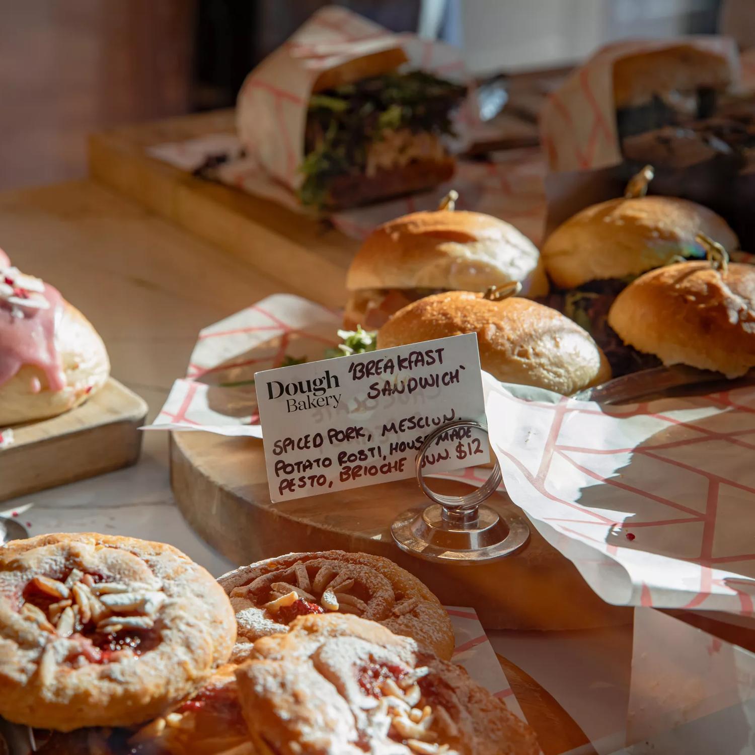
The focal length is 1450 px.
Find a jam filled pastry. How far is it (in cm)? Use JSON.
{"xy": [333, 593], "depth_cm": 51.3}
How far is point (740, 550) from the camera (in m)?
0.536
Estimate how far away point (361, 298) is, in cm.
77.8
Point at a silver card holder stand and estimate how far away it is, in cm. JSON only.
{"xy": [458, 519], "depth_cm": 56.6}
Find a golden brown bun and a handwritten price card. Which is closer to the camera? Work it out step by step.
Golden brown bun: at (507, 339), depth ≈ 62.5 cm
Handwritten price card: at (370, 417), depth ≈ 56.1 cm
Compare the depths: 56.1 < 62.5
Answer: handwritten price card
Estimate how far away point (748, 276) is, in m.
0.689
